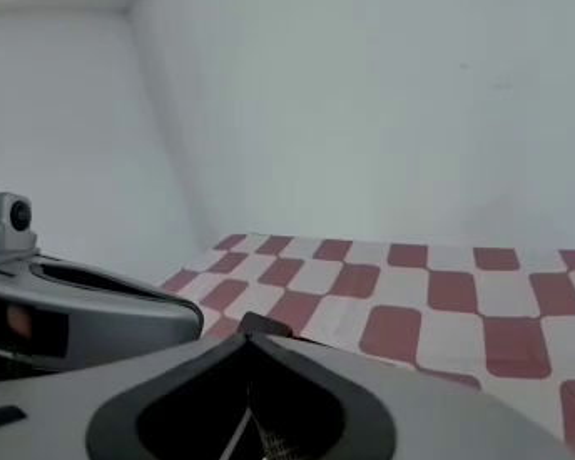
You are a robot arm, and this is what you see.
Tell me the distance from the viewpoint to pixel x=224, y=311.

39.0 cm.

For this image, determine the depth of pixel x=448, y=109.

74.4 cm.

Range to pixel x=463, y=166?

80.3 cm.

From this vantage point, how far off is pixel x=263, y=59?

92.7 cm.

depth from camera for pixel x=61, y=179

92.2 cm.

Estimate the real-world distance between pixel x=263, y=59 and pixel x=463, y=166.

88.2 cm.

